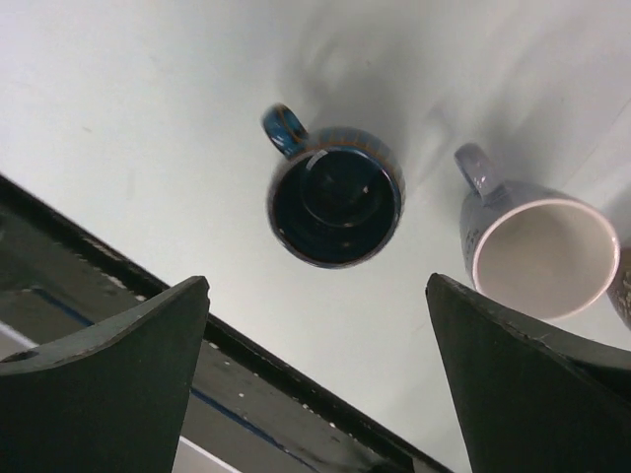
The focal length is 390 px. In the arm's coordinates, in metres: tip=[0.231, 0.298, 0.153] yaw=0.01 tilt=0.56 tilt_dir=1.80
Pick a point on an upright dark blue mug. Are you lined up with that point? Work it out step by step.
Upright dark blue mug: pixel (335, 203)
Going straight down, the gripper lands at: (340, 194)
Offset right in the picture ~ -0.003 m
Offset up in the picture ~ -0.007 m
Picture right, in the arm's axes = (cos(yaw), sin(yaw)) = (cos(0.01), sin(0.01)) = (1.000, 0.010)
Picture up, in the arm's axes = (-sin(yaw), cos(yaw)) = (-0.010, 1.000)
Move = offset right * picture right + offset up * picture up = -0.003 * (1.000, 0.010) + (-0.007) * (-0.010, 1.000) = (-0.003, -0.007) m
Target = tip + move = (0.231, 0.298) + (-0.003, -0.007) = (0.228, 0.291) m
Distance to move = sqrt((-0.003)**2 + (-0.007)**2) = 0.008 m
Lined up (within 0.02 m)? 0.008 < 0.02, so yes
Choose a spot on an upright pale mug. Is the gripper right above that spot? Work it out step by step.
Upright pale mug: pixel (542, 256)
Going straight down, the gripper lands at: (340, 194)
Offset right in the picture ~ 0.127 m
Offset up in the picture ~ -0.027 m
Picture right, in the arm's axes = (cos(yaw), sin(yaw)) = (cos(0.01), sin(0.01)) = (1.000, 0.010)
Picture up, in the arm's axes = (-sin(yaw), cos(yaw)) = (-0.010, 1.000)
Move = offset right * picture right + offset up * picture up = 0.127 * (1.000, 0.010) + (-0.027) * (-0.010, 1.000) = (0.127, -0.026) m
Target = tip + move = (0.231, 0.298) + (0.127, -0.026) = (0.358, 0.272) m
Distance to move = sqrt(0.127**2 + (-0.026)**2) = 0.130 m
Lined up (within 0.02 m)? 0.130 >= 0.02, so no
